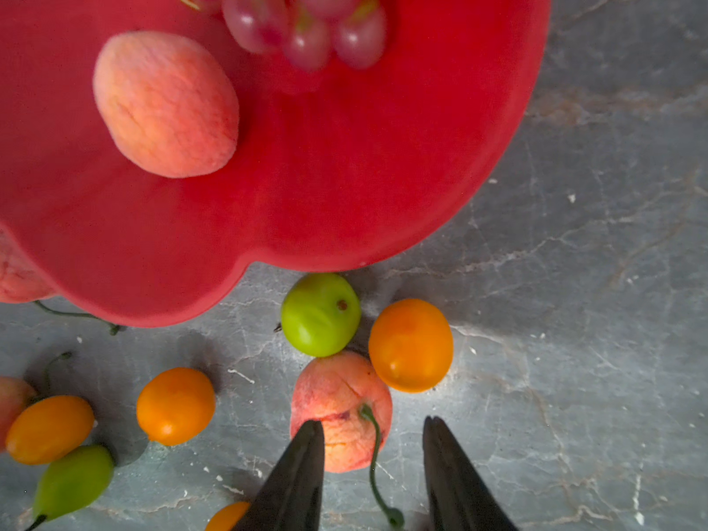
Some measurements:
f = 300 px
To be level with the green pear @ (321,315), the gripper must still advance 3 cm.
Along the camera's viewing axis, the loose peach @ (339,399) is 11 cm out.
With respect to the fingers, the loose peach @ (339,399) is located on the left.
The up/down offset of the green pear @ (321,315) from the tool axis, in the gripper frame, is 2 cm up.
